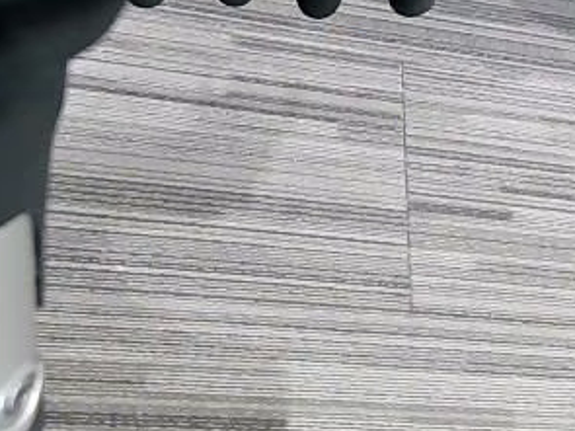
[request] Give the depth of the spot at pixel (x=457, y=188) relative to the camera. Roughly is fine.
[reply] 28 in.
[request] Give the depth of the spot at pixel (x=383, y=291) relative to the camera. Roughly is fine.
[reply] 26 in.
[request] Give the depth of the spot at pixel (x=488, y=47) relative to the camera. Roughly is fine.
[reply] 31 in.
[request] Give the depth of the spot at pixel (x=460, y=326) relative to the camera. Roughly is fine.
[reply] 26 in.
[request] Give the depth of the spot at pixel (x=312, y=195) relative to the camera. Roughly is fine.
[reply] 26 in.
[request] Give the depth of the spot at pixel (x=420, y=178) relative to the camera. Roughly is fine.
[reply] 28 in.
